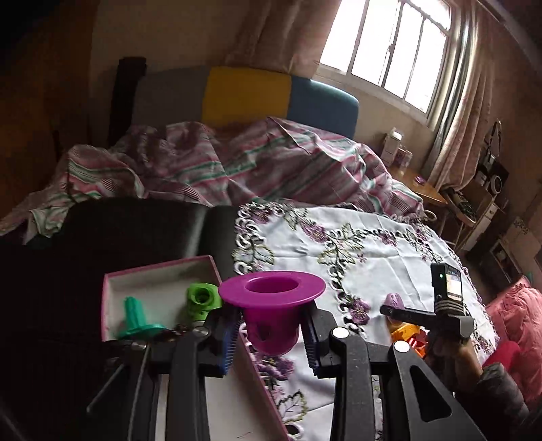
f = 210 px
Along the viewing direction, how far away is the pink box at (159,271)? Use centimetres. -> About 29.8 cm
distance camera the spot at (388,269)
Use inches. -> About 17.4 in
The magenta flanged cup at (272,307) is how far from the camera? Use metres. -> About 0.088 m
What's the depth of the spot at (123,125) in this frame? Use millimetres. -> About 757 mm
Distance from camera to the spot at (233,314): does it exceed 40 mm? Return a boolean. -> True
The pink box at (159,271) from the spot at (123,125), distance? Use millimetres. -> About 962 mm
